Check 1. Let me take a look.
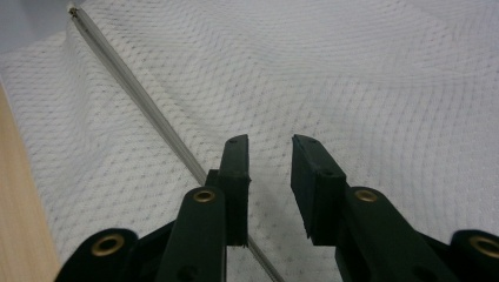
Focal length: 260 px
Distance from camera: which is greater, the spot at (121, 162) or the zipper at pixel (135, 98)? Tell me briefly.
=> Farther: the zipper at pixel (135, 98)
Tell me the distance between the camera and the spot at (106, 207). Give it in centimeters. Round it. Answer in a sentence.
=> I'd estimate 14 cm.
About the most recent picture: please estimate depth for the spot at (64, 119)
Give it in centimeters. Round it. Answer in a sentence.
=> It's 18 cm away.
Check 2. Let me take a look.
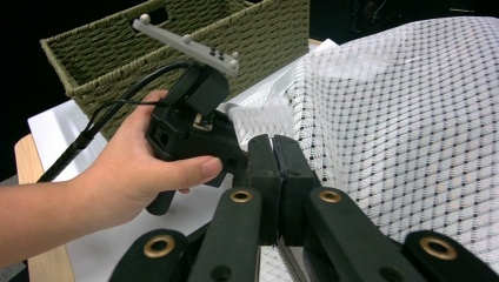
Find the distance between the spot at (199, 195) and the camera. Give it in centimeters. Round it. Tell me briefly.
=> About 30 cm from the camera.
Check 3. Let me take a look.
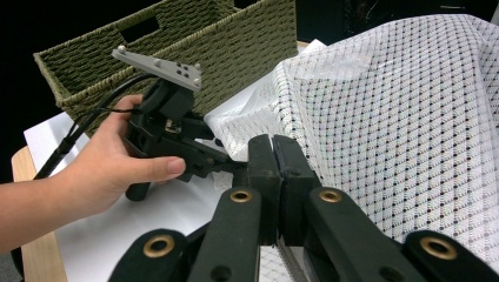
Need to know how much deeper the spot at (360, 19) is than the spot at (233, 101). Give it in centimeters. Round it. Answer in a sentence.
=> Depth difference is 128 cm.
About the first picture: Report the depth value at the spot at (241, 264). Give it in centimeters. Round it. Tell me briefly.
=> 13 cm, roughly.
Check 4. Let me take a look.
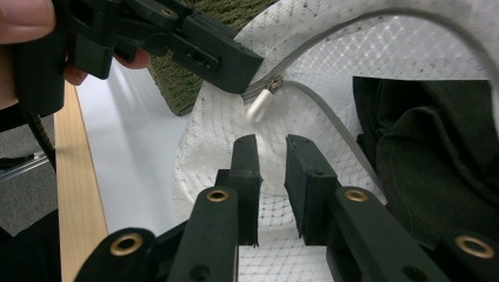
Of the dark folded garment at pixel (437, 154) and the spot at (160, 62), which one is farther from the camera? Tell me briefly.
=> the spot at (160, 62)
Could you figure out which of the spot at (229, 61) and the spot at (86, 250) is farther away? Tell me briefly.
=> Probably the spot at (86, 250).
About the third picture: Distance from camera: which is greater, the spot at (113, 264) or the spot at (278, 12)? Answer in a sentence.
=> The spot at (278, 12) is more distant.
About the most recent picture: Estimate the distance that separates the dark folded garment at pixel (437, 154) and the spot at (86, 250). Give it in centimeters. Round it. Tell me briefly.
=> approx 27 cm
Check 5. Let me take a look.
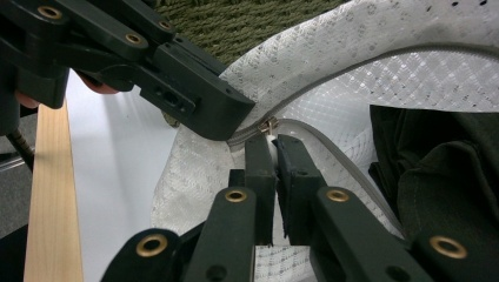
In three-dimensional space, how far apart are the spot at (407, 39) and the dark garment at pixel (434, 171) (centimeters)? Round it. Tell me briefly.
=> Just about 10 cm.
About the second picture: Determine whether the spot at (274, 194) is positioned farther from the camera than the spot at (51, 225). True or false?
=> false
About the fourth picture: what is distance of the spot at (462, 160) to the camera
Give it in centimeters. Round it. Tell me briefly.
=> Close to 16 cm.
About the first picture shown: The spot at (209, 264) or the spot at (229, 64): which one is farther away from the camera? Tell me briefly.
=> Farther: the spot at (229, 64)
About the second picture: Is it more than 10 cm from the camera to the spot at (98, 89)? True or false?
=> true
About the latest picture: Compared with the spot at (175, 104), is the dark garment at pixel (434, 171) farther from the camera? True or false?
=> true
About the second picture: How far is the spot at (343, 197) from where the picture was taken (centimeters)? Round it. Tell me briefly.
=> 7 cm or so.
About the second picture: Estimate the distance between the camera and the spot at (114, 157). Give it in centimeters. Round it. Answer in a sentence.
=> The depth is 20 cm.
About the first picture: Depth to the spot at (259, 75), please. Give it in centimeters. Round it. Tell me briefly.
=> 18 cm, roughly.
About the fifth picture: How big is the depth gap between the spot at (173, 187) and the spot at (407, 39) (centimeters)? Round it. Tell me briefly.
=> by 4 cm
